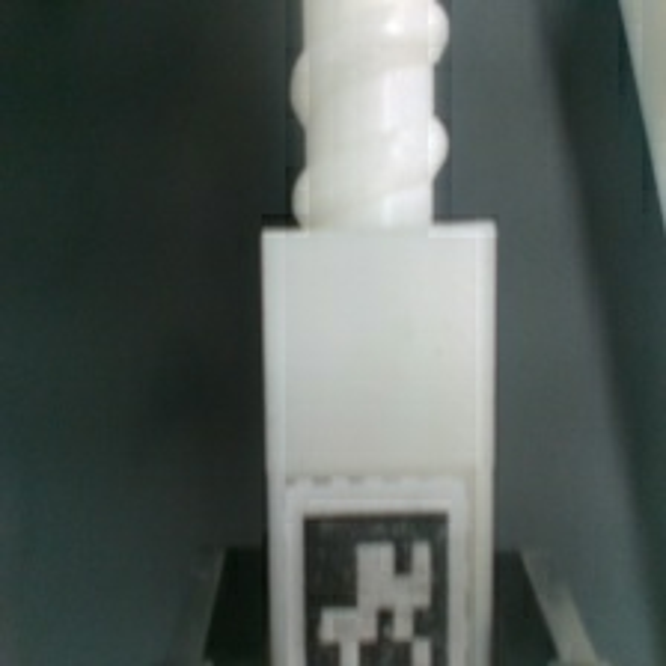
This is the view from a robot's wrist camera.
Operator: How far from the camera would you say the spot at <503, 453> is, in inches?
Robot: Somewhere near 4.6 in.
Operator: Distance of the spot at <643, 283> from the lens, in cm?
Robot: The camera is 11.6 cm from the spot at <643, 283>.
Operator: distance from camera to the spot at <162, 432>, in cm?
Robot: I'd say 11.2 cm.
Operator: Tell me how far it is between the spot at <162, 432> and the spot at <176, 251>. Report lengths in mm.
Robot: They're about 25 mm apart.
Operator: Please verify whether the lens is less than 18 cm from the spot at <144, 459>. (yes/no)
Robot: Yes.
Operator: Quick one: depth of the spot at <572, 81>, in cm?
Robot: It's 11.1 cm away.
